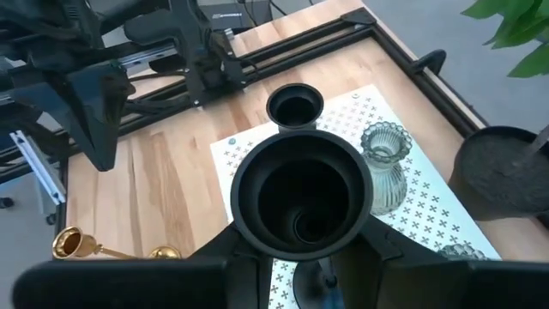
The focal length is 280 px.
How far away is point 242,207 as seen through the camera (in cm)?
7.4

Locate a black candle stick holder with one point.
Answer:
(299, 196)

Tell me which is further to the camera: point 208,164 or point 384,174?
point 208,164

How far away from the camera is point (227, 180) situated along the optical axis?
332mm

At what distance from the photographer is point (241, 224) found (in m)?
0.07

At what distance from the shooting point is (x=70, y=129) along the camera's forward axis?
0.709 ft

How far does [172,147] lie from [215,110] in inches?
4.64

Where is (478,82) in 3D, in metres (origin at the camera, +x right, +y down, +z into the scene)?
(1.117, -0.406, 1.530)

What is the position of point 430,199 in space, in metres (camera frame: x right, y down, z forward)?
(0.156, 0.044, 0.282)

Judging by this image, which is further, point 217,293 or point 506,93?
point 506,93

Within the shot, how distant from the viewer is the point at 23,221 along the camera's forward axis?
150.0cm

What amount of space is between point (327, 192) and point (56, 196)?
64.2 centimetres

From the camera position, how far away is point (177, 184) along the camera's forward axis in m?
0.52

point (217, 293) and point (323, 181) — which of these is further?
point (323, 181)

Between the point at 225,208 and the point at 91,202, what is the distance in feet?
0.91

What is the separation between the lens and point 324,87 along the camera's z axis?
1.885 ft

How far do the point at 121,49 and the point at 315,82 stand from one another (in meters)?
0.42

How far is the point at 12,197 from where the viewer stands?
1590 millimetres
